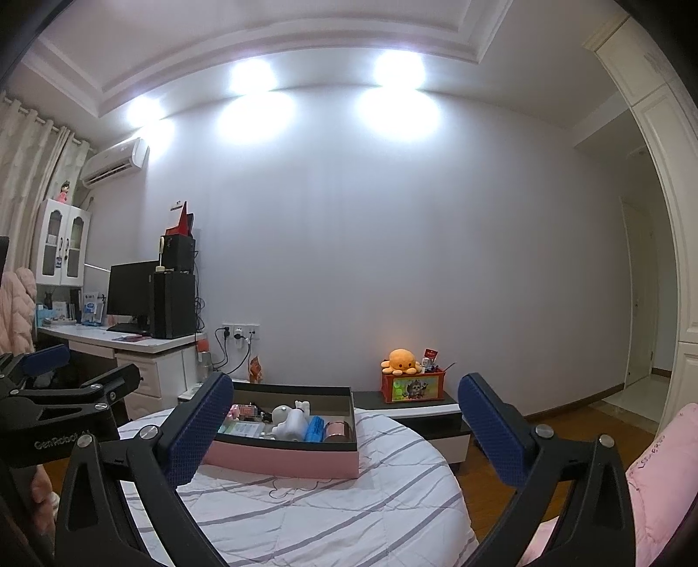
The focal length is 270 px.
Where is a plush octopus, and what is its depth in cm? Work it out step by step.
Position in the image: (401, 363)
Edge pixels: (381, 363), (416, 361)
Size in pixels = √((416 - 381)² + (363 - 361)²) = 35 px
Actual size ≈ 18.6 cm
Distance from the camera = focal length × actual size / size in pixels = 270 × 18.6 / 35 = 143.5 cm
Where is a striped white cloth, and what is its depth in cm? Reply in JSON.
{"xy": [403, 514], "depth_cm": 21.6}
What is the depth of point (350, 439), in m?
0.34
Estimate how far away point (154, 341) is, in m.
1.09
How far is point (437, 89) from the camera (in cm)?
152.2
